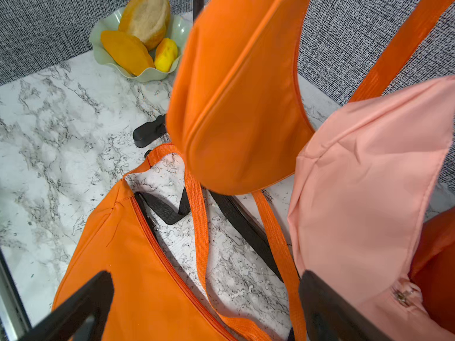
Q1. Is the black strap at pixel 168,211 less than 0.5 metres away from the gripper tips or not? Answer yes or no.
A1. Yes.

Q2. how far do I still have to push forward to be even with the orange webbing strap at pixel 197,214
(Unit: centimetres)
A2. Around 21.1 centimetres.

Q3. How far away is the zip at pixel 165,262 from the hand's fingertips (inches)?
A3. Around 8.7 inches.

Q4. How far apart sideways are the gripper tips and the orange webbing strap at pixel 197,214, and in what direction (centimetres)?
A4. 1.9 centimetres to the left.

